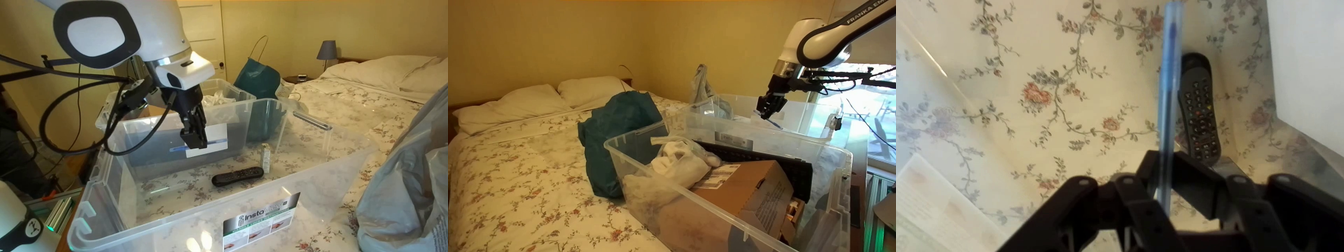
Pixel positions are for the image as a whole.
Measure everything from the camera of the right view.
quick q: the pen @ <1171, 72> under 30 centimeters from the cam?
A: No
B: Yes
B
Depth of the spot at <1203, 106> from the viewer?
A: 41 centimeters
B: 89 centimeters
A
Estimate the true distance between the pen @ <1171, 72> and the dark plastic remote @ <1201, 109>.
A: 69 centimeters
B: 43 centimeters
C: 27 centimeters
C
